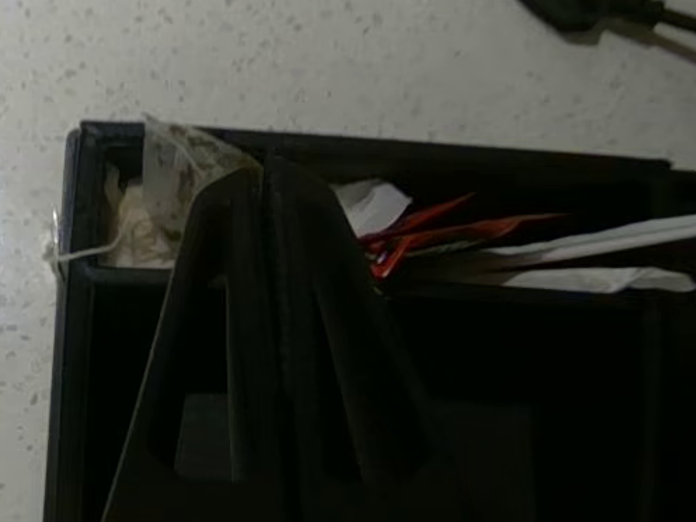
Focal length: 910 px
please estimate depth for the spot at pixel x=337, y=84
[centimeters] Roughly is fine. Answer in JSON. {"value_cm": 35}
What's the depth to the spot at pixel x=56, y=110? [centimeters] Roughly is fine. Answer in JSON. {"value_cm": 30}
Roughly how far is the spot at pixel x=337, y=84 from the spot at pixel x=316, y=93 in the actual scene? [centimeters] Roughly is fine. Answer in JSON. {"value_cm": 1}
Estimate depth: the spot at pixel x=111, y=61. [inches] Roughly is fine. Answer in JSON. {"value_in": 13}
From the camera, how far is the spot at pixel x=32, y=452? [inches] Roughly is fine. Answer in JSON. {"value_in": 11}
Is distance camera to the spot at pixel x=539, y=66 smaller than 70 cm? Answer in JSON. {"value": true}
